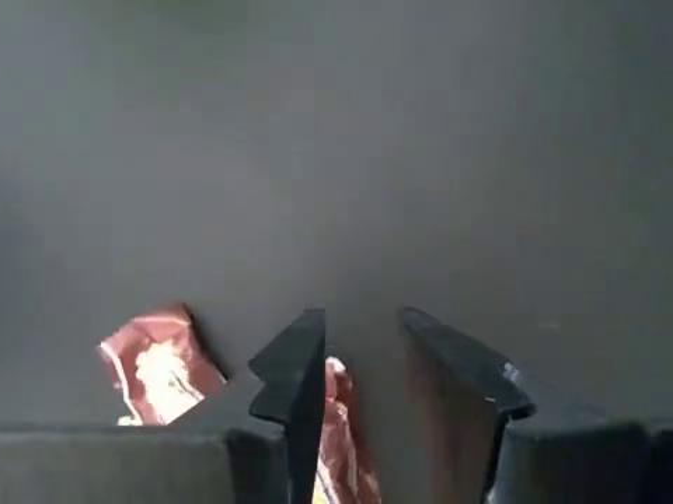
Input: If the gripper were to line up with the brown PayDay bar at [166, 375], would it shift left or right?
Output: left
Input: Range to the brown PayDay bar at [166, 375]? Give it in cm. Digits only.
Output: 16.6
